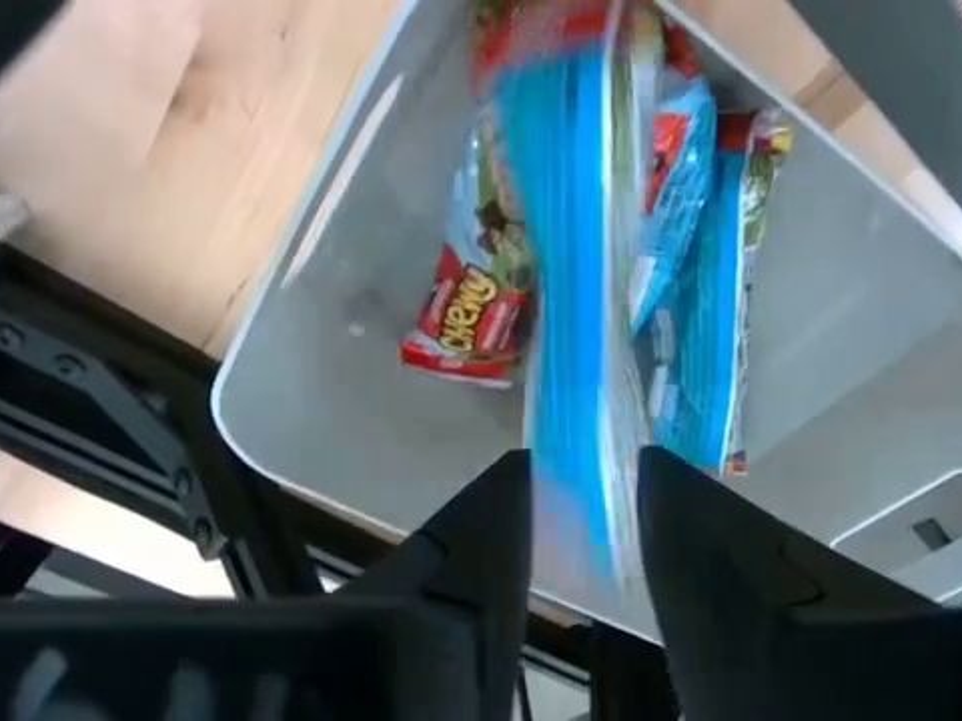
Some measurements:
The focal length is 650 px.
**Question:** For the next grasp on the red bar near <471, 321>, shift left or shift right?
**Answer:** left

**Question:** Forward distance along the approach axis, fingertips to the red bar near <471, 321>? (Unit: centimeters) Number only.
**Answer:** 10.4

